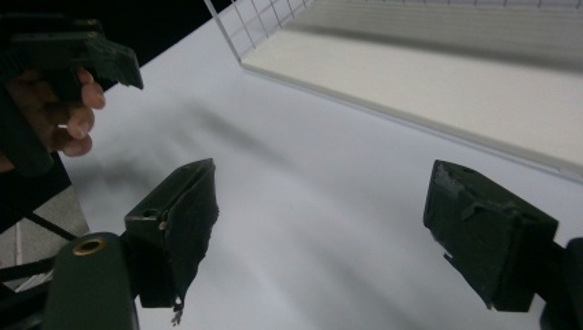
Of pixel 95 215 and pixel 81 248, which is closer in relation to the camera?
pixel 81 248

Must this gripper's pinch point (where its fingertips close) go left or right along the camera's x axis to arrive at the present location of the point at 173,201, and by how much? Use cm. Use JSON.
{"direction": "left", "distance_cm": 3.6}

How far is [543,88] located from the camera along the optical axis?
0.201 m

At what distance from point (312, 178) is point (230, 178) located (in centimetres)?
7.8

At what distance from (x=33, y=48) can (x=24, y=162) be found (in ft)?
0.310

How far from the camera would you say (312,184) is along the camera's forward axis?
0.766ft

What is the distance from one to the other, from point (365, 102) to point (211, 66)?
0.850ft

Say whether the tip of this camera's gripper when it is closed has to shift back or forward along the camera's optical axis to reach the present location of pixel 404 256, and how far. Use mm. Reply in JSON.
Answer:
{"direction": "forward", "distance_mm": 65}

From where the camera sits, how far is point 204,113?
0.352 metres

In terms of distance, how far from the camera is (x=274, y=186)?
9.67 inches

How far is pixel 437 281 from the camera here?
163 millimetres

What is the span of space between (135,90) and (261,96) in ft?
0.820

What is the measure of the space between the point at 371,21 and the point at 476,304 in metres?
0.294

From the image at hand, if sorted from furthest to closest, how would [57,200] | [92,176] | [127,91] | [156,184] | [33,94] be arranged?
[57,200], [127,91], [92,176], [156,184], [33,94]

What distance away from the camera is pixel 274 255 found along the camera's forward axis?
8.11 inches

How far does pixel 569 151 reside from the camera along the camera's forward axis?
0.169m

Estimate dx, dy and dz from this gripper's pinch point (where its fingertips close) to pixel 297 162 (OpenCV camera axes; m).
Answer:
(-0.003, -0.008, 0.141)

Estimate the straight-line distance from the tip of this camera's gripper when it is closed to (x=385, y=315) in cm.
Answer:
9.9

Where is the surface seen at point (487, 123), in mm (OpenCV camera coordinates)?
(132, -28, 200)

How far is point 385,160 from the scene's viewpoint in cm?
22.6

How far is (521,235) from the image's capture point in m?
0.064

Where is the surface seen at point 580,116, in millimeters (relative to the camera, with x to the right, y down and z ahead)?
(176, -29, 180)

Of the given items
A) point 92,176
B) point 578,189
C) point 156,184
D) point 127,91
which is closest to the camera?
point 578,189

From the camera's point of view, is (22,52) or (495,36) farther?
(495,36)

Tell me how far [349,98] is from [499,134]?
0.120 metres

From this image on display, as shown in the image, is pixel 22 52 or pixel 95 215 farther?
pixel 95 215

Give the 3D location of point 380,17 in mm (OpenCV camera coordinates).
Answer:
(99, -164, 332)
